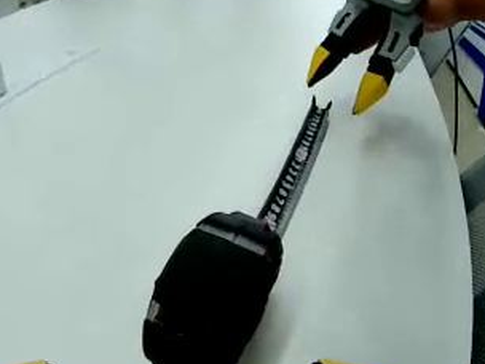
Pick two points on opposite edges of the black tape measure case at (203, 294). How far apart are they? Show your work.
Physical span ~ 4.5 cm
Opposite edges: (161, 273), (258, 321)
Span in the image = sqrt((258 - 161)**2 + (321 - 273)**2) = 108 px
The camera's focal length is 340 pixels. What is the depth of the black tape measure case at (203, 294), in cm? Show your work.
Distance from the camera = focal length * physical span / span in the image = 340 * 4.5 / 108 = 14.2 cm
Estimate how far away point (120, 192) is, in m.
0.283
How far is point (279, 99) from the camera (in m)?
0.408
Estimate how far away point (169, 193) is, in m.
0.283
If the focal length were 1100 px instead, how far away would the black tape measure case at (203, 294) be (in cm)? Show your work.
Distance from the camera = focal length * physical span / span in the image = 1100 * 4.5 / 108 = 45.8 cm
